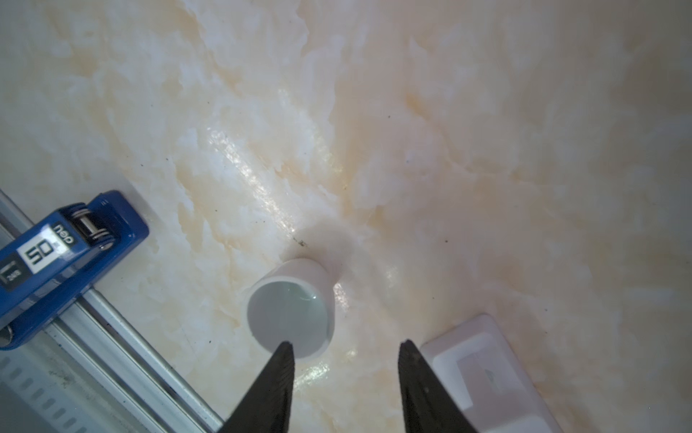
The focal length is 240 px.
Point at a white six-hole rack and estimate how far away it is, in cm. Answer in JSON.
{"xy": [482, 370], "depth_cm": 13.1}
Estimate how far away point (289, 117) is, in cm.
12.9
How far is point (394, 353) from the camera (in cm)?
15.9
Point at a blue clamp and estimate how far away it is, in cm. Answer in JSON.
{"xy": [56, 258], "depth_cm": 12.0}
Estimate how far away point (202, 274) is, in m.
0.158
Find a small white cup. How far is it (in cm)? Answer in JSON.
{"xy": [290, 311], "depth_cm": 13.4}
